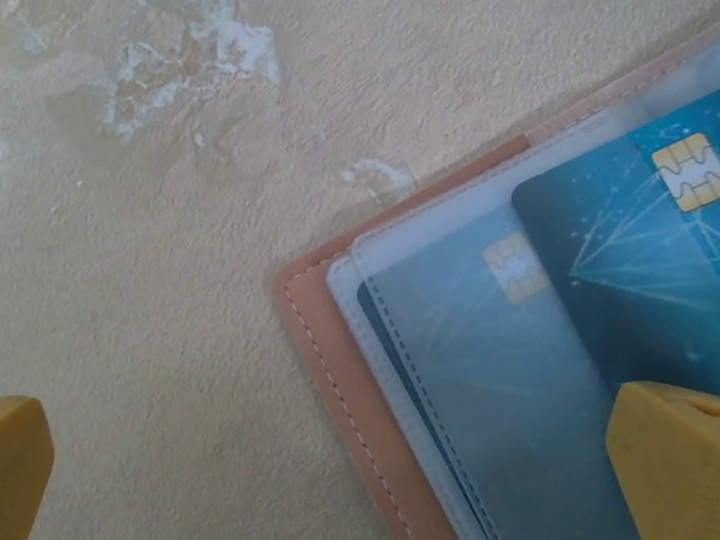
How far must the fingertips go to be at the pocketed credit card near (660, 231)?
=> 6.3 cm.
What is the current distance between the fingertips and the wallet near (420, 491)?
=> 2.7 cm.
